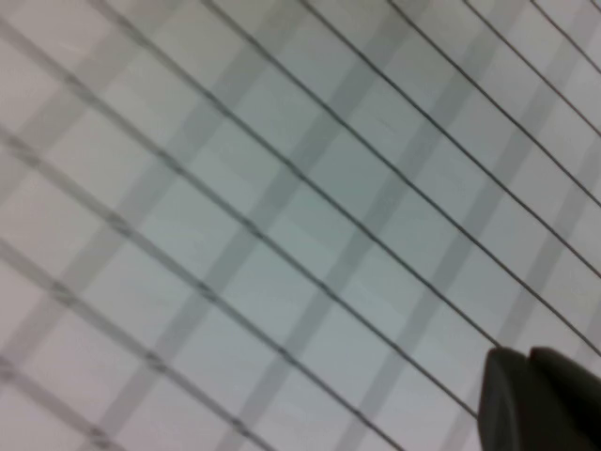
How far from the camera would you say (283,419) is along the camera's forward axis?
0.271 m

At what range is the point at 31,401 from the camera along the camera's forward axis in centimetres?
23.8

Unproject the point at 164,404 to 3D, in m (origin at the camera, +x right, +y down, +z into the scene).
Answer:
(-0.059, 0.074, 0.254)

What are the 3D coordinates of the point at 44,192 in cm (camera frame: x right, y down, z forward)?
(-11.1, -2.0, 25.1)

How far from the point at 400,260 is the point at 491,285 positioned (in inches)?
2.30

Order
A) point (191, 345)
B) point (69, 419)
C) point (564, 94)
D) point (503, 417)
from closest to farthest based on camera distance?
1. point (503, 417)
2. point (69, 419)
3. point (191, 345)
4. point (564, 94)

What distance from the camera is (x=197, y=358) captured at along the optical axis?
0.262m

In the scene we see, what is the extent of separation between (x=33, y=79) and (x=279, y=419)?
0.627ft

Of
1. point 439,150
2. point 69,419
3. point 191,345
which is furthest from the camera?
point 439,150

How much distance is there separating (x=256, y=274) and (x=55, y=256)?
0.296ft

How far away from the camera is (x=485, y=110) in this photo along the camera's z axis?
1.120 ft

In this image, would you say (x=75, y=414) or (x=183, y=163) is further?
(x=183, y=163)

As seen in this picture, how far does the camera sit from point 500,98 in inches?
13.64

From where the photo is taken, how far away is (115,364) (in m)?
0.251

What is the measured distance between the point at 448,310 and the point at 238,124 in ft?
0.491

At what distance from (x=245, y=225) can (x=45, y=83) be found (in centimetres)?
11.0

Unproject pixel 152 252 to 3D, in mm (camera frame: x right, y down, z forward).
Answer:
(-67, 6, 263)

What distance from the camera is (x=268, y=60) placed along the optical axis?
29.7 cm

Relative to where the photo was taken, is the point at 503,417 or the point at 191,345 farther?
the point at 191,345

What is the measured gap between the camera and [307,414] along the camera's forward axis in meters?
0.275

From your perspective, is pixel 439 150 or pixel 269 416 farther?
pixel 439 150

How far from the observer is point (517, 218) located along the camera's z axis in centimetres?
33.7

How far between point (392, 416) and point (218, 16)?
0.221m
